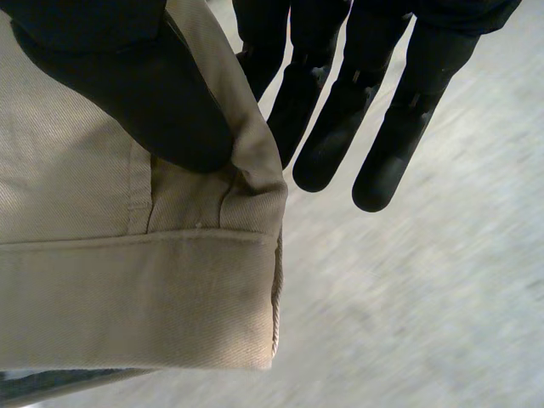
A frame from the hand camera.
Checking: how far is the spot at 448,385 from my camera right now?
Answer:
approx. 22.3 in
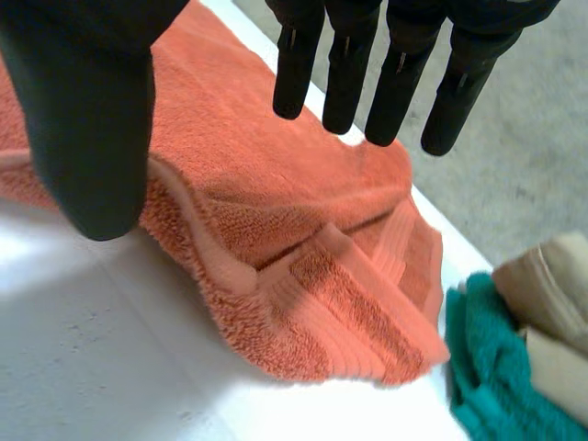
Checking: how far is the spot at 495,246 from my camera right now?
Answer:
approx. 22.6 in
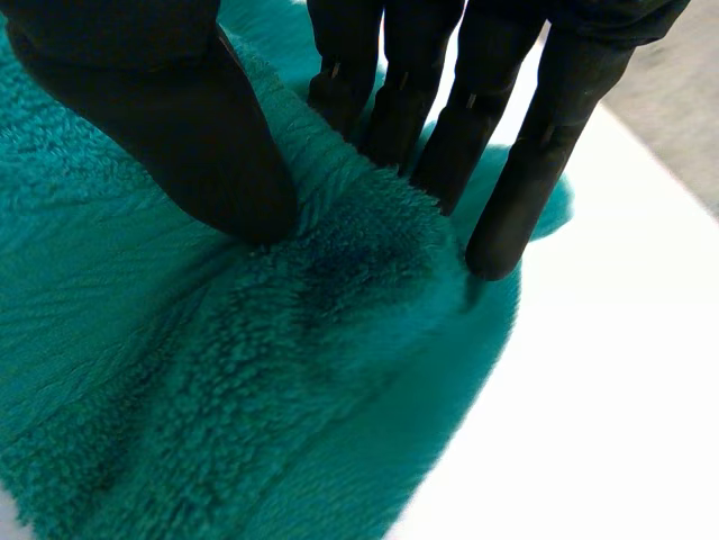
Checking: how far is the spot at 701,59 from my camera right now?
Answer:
approx. 19.4 in
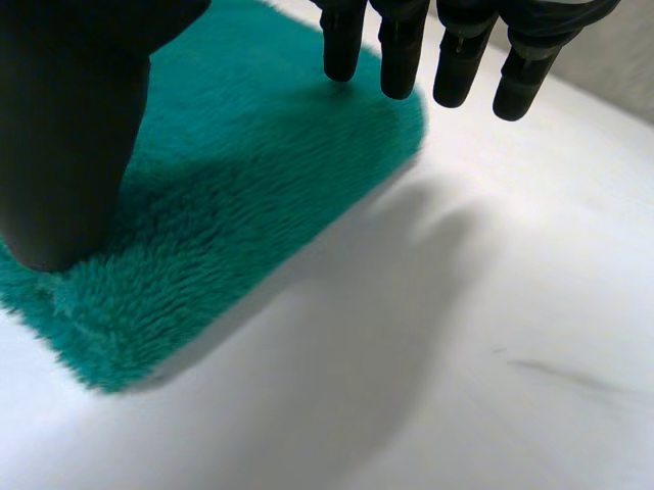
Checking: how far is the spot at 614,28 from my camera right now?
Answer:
approx. 19.4 in
